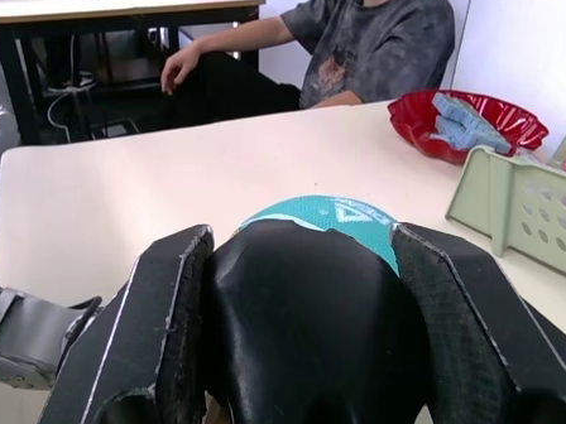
Comparing pixel (61, 265) and pixel (345, 297), the more distant object is pixel (61, 265).
In the comparison between pixel (431, 52) and the black handle seen at (310, 352), the closer to the camera is the black handle seen at (310, 352).
In this image, the depth of pixel (404, 131) is roughly 785 millimeters.
Measured point to point, pixel (61, 265) and the black handle seen at (310, 352) are 494 millimeters apart.
